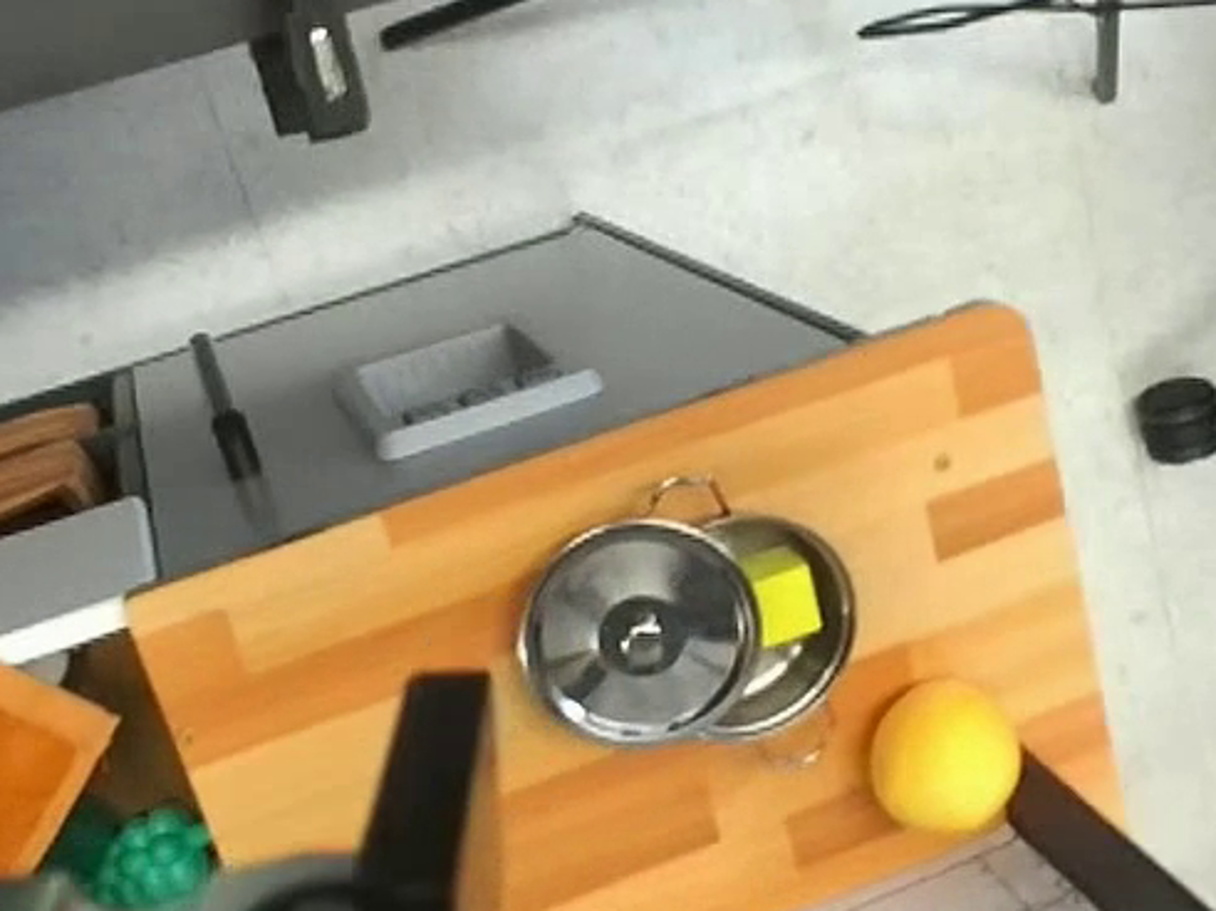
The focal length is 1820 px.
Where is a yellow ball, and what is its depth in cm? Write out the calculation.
Position in the image: (944, 758)
Opposite edges: (944, 679), (944, 835)
Apparent size = 835 - 679 = 156 px
Actual size ≈ 6.7 cm
Distance from the camera = focal length × actual size / apparent size = 1820 × 6.7 / 156 = 78.2 cm
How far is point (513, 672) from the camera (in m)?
0.73
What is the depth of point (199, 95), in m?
1.15
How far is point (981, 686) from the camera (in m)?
0.80
